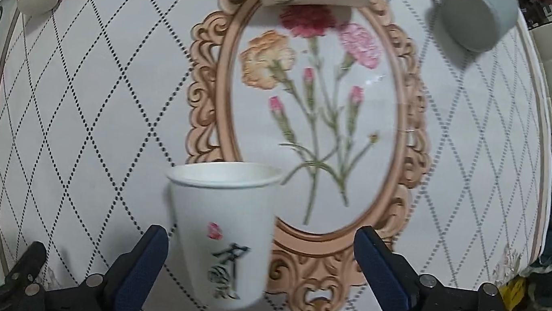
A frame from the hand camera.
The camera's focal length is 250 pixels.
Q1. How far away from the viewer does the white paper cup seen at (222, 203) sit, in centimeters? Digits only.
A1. 12.2

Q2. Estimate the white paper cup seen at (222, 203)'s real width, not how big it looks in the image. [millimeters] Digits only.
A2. 56

